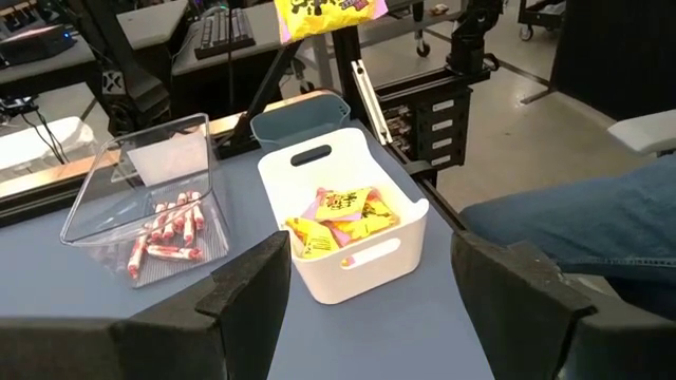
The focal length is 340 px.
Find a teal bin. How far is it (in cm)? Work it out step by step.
Location: (311, 117)
Edge pixels: (255, 136), (347, 106)
Span in the image = sqrt((347 - 255)**2 + (136 - 106)**2) = 97 px
True span ~ 16.0 cm
Depth = focal length * true span / span in the image = 340 * 16.0 / 97 = 56.1 cm
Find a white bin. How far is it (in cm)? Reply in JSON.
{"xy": [345, 170], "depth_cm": 46.4}
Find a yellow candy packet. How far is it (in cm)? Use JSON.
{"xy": [336, 17], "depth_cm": 20.5}
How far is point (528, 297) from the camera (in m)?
0.069
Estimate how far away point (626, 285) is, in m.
0.657
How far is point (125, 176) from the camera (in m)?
0.515
